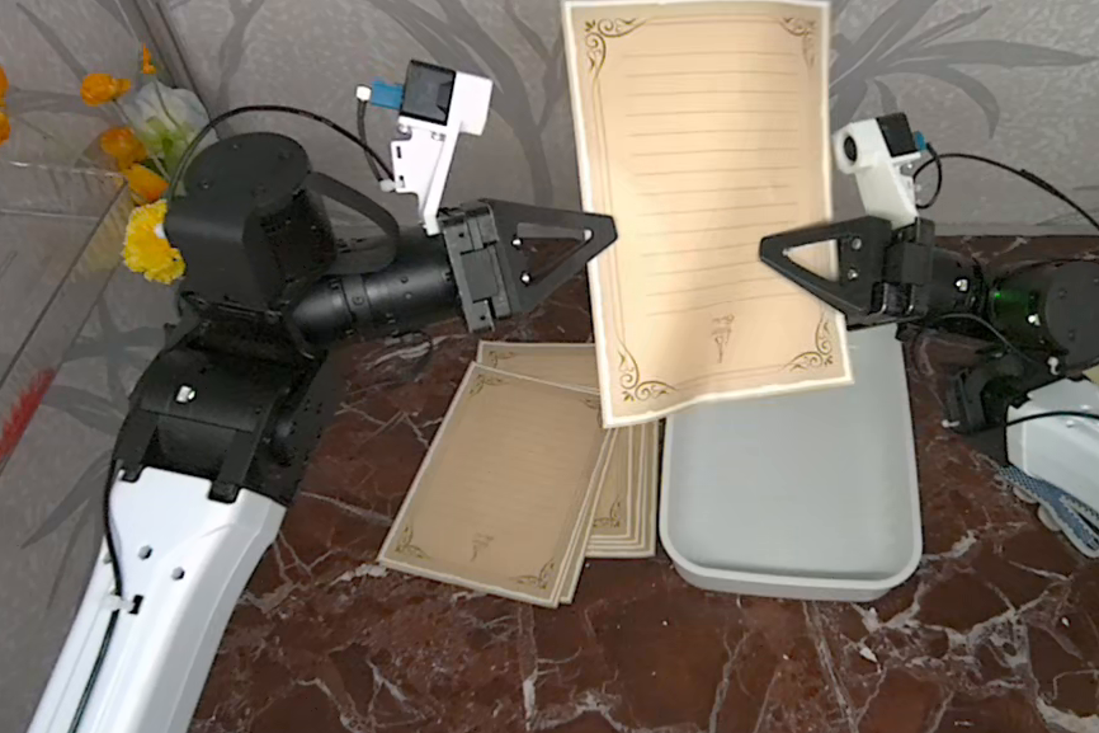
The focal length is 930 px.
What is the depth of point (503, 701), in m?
0.853
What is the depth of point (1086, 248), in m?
1.227
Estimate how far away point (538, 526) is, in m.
0.961
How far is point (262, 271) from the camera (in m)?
0.439
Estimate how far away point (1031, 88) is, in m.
1.113
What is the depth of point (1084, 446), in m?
0.581
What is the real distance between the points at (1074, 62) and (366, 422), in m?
0.914
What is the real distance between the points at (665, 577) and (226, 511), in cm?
56.9
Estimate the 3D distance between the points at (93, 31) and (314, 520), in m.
0.544
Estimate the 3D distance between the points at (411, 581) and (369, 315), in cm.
51.1
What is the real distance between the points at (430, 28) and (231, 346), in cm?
65.5
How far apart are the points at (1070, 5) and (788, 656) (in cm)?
75.3
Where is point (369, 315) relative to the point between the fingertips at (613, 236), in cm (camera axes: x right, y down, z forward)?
-12.8, 4.6, -5.1
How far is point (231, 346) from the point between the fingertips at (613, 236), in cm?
21.5
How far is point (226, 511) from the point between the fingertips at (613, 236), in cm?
25.1
